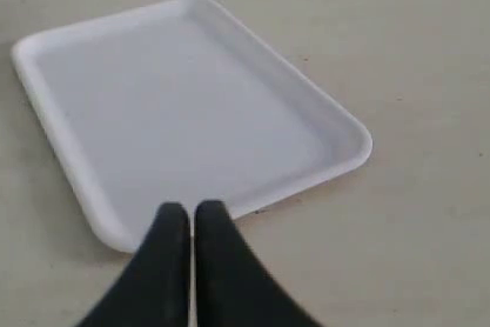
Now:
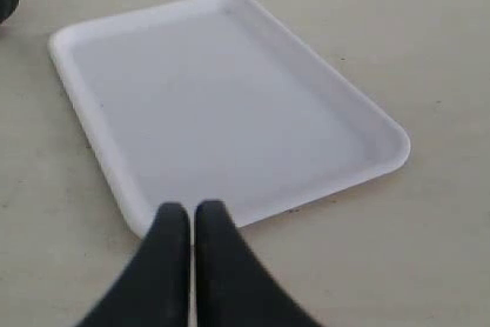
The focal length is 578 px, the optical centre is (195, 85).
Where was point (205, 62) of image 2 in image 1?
[169, 68]
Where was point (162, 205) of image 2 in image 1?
on the gripper
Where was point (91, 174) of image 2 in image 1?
[56, 184]
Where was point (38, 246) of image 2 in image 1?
[3, 259]
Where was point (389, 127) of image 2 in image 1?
[351, 126]
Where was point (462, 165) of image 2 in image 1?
[421, 161]
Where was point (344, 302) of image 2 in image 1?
[310, 301]
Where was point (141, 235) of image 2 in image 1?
[110, 243]
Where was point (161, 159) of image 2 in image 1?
[127, 166]
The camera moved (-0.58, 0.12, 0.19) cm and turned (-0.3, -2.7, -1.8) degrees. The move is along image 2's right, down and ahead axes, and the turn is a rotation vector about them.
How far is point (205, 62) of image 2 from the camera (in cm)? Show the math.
Same point in image 1: (169, 68)
Lens distortion: small
Corrected for the turn = (169, 68) rotated by (0.3, 2.7, 1.8) degrees = (197, 65)
Parallax in x = 197 - 205 = -8 px, too small to triangulate
Estimated depth: about 48.8 cm
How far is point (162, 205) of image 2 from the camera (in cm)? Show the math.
Same point in image 1: it moves with the camera, so can't triangulate
Estimated depth: about 34.6 cm
